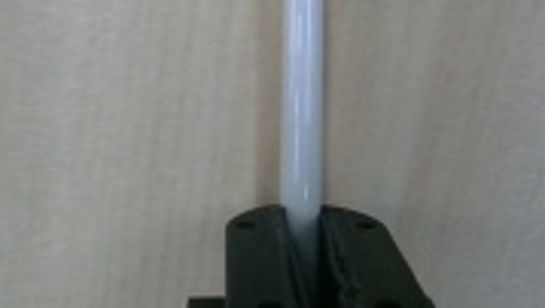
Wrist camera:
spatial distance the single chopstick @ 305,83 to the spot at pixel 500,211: 4.0 centimeters.
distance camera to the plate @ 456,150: Not in frame.
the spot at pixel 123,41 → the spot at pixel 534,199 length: 7.4 centimeters.
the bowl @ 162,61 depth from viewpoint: Bowl not found.
